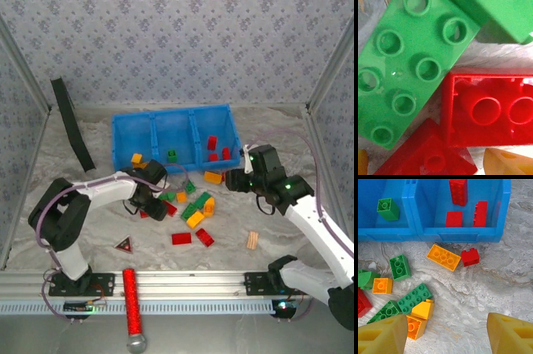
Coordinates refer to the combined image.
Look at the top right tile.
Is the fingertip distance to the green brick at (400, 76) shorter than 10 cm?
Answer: yep
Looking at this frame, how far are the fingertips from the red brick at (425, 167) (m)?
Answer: 0.016 m
